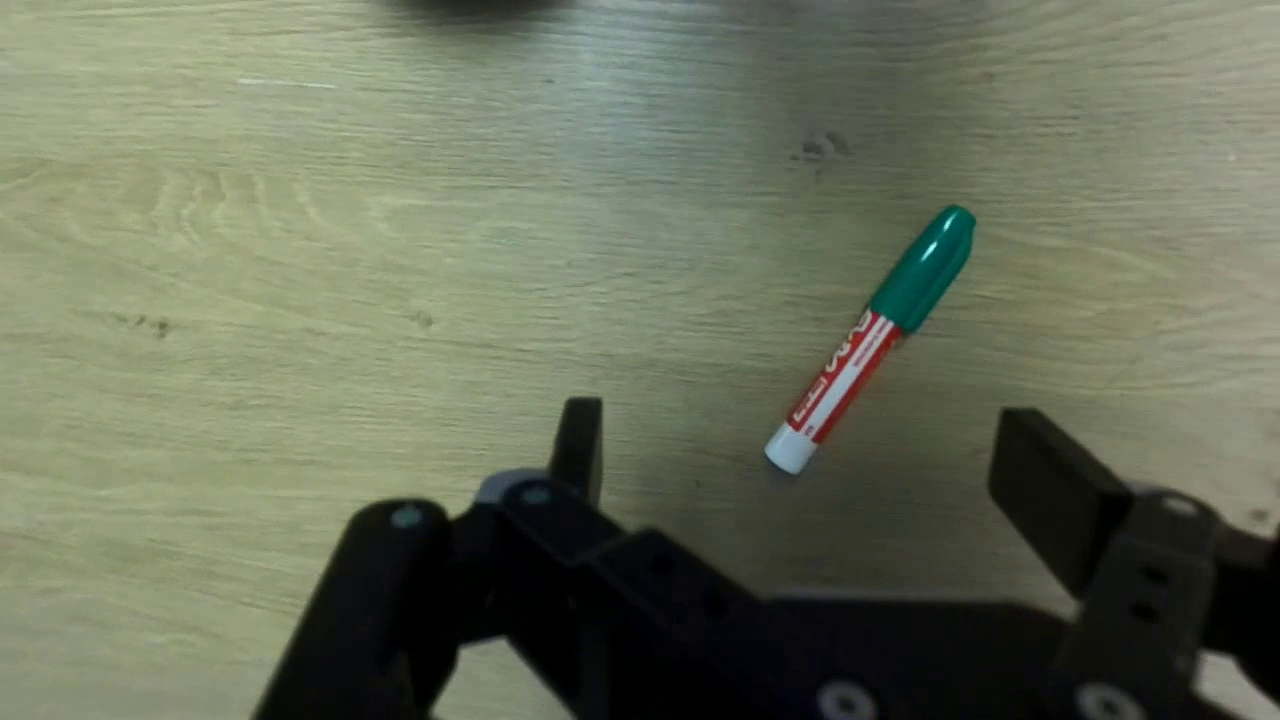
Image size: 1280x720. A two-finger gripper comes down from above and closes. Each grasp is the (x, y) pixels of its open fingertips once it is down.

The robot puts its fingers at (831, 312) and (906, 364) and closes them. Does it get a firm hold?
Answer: Yes

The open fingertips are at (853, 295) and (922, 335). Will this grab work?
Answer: Yes

